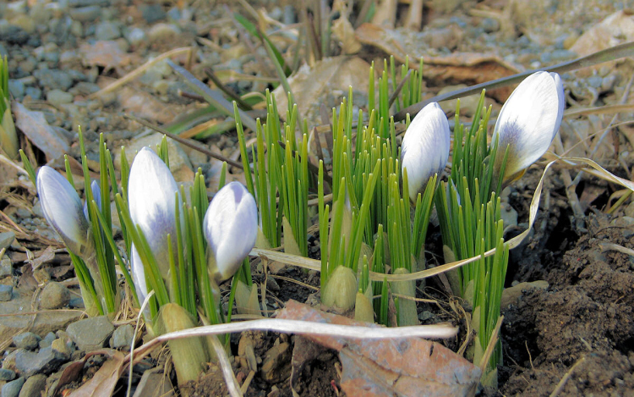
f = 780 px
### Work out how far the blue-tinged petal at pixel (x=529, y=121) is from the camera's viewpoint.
24.1 cm

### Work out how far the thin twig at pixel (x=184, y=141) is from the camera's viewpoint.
28.5 cm

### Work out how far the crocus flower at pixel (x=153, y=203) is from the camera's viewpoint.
20.5 cm

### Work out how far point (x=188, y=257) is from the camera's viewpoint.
20.9 cm

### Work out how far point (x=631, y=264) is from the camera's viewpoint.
26.0 cm

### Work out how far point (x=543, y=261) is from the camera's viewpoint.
28.2 cm

